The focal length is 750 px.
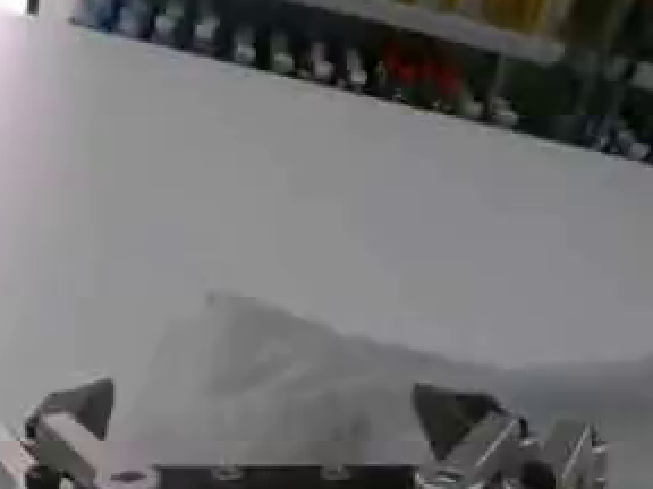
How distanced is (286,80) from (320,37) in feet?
3.276

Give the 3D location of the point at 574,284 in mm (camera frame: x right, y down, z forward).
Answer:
(136, 22, 440)

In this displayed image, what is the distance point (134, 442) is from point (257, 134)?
0.924 feet

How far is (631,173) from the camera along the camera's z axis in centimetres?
63.0

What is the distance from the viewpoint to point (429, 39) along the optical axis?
1.578 metres

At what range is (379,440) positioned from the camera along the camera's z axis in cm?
27.9

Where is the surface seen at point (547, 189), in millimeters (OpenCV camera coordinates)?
(153, -40, 553)

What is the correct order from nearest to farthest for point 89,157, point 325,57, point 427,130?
point 89,157 < point 427,130 < point 325,57

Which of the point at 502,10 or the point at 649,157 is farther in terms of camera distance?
the point at 649,157

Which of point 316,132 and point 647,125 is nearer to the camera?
point 316,132

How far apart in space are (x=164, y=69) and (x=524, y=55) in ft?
3.254

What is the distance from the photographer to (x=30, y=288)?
29.6 cm

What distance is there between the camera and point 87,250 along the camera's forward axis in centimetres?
32.9

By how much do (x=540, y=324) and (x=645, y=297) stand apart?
94 mm

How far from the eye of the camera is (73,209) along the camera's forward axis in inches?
13.94

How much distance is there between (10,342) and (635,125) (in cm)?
153.6

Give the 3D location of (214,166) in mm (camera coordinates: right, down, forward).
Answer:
(-67, -46, 434)

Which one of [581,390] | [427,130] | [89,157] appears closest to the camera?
[581,390]

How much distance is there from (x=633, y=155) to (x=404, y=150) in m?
1.083

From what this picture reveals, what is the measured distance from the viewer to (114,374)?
271mm

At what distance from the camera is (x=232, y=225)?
15.18 inches

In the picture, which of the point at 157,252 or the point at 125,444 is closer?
the point at 125,444

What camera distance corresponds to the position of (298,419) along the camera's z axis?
0.274 m
